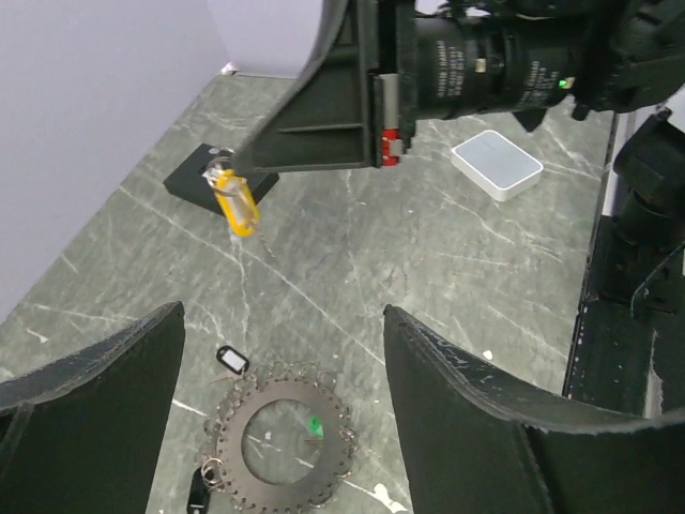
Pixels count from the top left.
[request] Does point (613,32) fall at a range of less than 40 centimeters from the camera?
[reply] yep
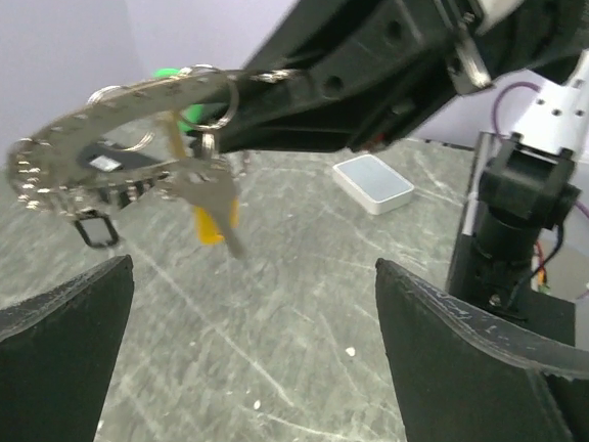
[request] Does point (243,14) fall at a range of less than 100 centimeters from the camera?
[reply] yep
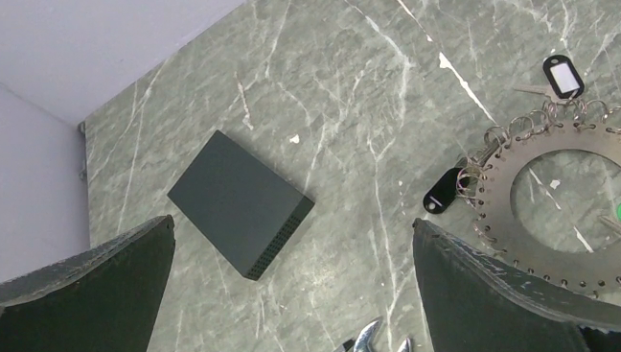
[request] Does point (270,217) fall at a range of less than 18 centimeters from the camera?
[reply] nope
